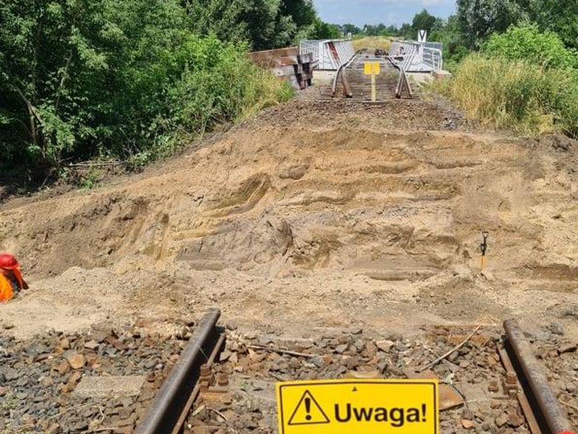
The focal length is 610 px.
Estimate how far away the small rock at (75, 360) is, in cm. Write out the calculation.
Edge pixels: (66, 360), (86, 360)
Physical span ≈ 16.7 cm
Span in pixels = 86 − 66 = 20 px
Depth = focal length × physical span / span in pixels = 610 × 16.7 / 20 = 509.4 cm
